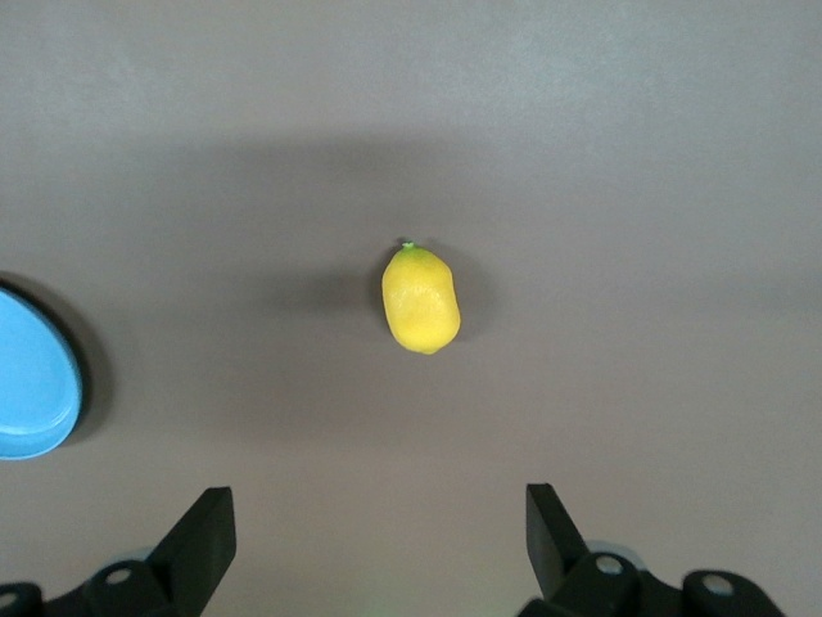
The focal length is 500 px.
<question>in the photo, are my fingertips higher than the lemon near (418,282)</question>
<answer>No.</answer>
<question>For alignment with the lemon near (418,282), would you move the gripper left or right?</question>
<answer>Right.</answer>
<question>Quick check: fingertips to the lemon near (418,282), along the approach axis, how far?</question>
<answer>The lemon near (418,282) is 22.5 cm ahead.</answer>
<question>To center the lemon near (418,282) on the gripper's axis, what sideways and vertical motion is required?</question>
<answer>You'd move 1.6 cm to the right and 5.6 cm up.</answer>
